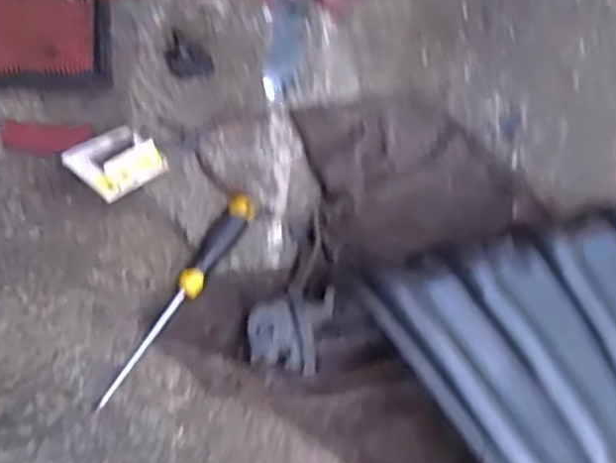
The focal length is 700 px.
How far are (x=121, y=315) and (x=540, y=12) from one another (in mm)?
600

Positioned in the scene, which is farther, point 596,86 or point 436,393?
point 596,86

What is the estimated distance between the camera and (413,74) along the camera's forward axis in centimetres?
80.0

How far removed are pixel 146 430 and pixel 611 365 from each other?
17.04 inches

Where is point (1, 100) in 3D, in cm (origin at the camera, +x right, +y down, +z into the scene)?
(-32.1, -13.7, 72.7)

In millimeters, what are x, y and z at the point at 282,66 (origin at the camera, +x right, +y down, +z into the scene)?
(-15, -98, 416)

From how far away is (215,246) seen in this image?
71.2 centimetres

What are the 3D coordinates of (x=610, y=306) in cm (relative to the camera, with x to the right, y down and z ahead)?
(26.0, 6.5, 60.2)

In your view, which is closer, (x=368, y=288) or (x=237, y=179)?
(x=368, y=288)

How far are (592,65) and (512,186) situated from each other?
7.80 inches

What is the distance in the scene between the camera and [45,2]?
2.432 feet

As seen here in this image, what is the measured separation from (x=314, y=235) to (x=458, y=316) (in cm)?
18.7

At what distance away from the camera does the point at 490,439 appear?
1.929ft

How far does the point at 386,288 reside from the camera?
610 millimetres

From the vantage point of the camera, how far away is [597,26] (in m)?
0.851

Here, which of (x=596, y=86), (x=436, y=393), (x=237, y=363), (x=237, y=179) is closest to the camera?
(x=436, y=393)

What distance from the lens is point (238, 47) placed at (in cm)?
78.4

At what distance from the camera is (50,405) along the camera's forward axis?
65.6 cm

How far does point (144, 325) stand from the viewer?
69.5cm

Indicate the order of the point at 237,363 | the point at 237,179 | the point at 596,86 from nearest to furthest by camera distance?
the point at 237,363
the point at 237,179
the point at 596,86

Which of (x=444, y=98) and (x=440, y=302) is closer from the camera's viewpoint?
(x=440, y=302)

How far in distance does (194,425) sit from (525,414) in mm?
315

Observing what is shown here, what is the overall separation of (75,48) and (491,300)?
1.659 ft
